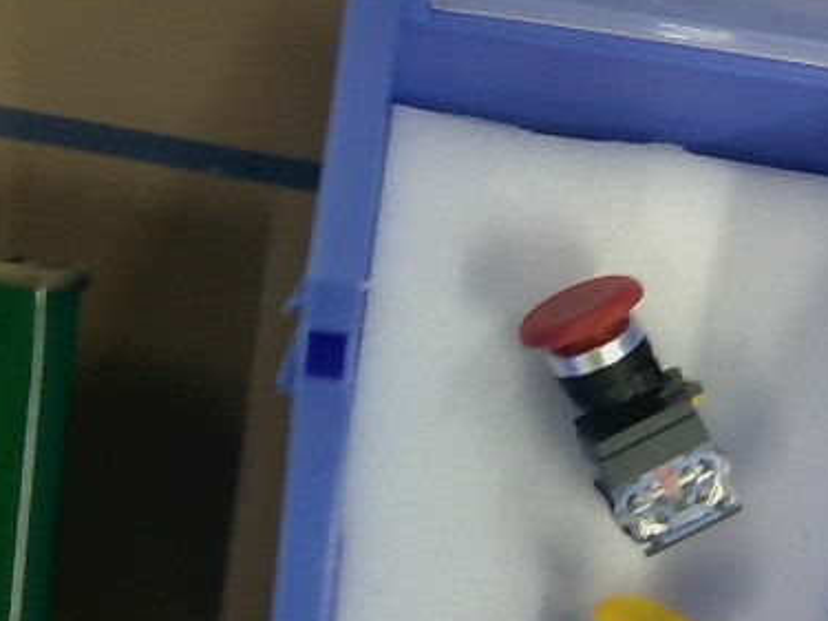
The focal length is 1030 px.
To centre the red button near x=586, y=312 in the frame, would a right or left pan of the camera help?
right
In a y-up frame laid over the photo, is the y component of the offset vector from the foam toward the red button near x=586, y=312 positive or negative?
positive
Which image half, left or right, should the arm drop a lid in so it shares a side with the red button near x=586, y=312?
right
